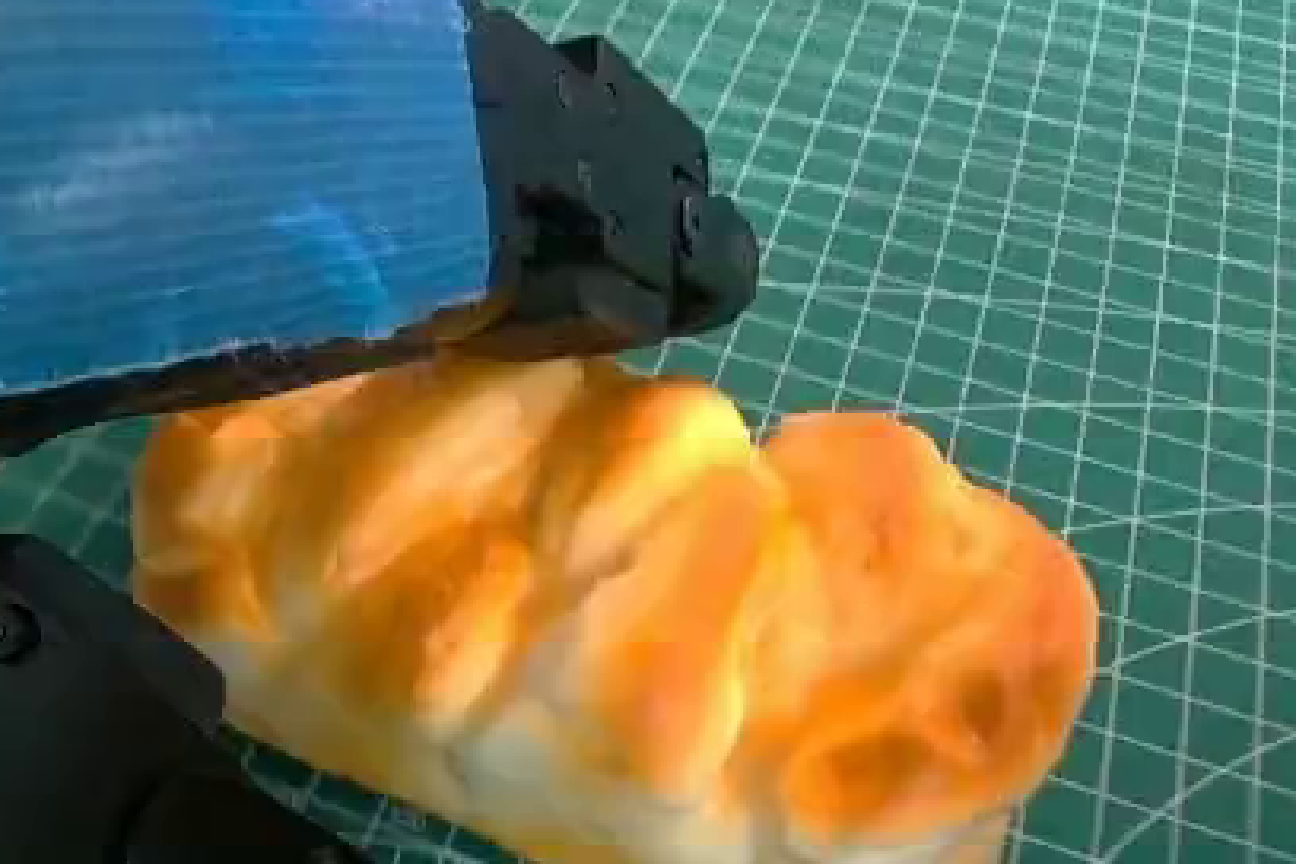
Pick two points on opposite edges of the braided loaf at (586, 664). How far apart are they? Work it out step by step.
Actual size ≈ 5.6 cm
Endpoints: (527, 858), (675, 378)
Size in the image = √((675 - 527)² + (858 - 378)²) = 502 px
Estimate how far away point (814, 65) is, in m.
0.25
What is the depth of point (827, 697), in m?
0.13
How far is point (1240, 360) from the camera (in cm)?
20.2
